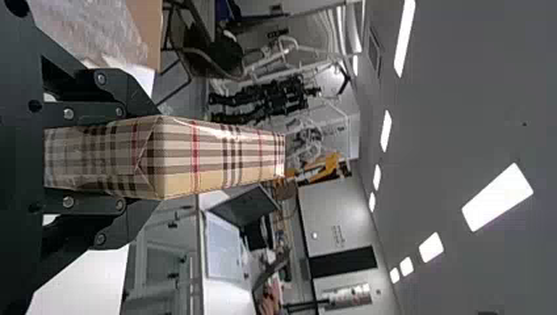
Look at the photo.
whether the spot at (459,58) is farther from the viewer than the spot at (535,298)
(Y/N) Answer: Y
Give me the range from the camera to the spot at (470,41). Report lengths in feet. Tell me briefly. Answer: Close to 8.5 feet.
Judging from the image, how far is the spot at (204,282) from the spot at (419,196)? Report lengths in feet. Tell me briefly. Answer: It comes to 13.8 feet.
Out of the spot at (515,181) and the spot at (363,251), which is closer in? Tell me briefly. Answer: Looks like the spot at (515,181).
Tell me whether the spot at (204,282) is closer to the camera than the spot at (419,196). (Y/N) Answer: Y
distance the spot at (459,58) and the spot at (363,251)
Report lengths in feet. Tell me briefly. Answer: I get 18.6 feet.
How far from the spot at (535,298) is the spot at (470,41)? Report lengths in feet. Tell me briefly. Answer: I get 7.5 feet.
